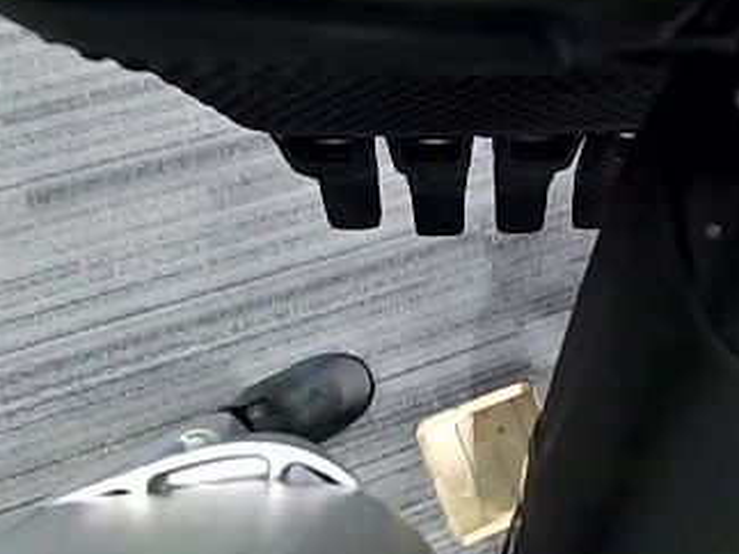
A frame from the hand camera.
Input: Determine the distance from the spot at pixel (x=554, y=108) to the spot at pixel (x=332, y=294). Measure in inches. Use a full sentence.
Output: The straight-line distance between the spot at pixel (x=554, y=108) and the spot at pixel (x=332, y=294) is 22.1 inches.
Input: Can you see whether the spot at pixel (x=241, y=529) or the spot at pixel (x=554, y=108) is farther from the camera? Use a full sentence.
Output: Ranking the spot at pixel (x=241, y=529) and the spot at pixel (x=554, y=108) by depth, the farther comes out as the spot at pixel (x=241, y=529).
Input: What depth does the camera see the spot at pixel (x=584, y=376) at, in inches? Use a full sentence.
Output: From the viewpoint of this photo, the spot at pixel (x=584, y=376) is 2.4 inches away.
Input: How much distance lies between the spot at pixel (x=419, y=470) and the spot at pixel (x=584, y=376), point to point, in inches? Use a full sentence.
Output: The actual distance between the spot at pixel (x=419, y=470) and the spot at pixel (x=584, y=376) is close to 22.4 inches.
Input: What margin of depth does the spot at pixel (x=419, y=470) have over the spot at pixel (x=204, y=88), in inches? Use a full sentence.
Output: Relative to the spot at pixel (x=204, y=88), the spot at pixel (x=419, y=470) is further back by 20.7 inches.
